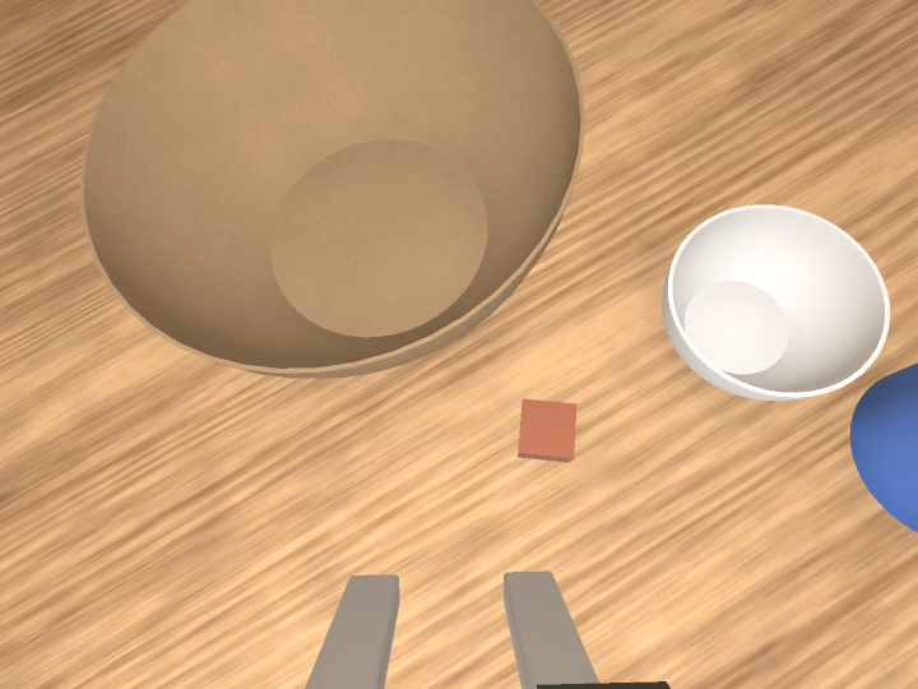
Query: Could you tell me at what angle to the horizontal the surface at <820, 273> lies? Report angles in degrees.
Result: 67
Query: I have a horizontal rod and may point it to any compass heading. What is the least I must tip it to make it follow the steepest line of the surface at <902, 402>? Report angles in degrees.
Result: 88
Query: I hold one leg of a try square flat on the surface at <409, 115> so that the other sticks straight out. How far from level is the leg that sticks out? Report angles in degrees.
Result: 37
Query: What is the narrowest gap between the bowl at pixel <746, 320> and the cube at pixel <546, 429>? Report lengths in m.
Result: 0.06
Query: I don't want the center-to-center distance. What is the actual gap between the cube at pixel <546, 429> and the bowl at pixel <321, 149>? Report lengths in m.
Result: 0.05
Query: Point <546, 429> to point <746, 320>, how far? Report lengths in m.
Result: 0.14
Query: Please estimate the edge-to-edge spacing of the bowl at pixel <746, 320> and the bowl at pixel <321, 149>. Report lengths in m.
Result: 0.07
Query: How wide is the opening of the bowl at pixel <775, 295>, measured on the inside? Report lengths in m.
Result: 0.10
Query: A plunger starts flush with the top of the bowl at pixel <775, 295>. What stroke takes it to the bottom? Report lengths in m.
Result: 0.05
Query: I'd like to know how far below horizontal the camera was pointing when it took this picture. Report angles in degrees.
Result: 72
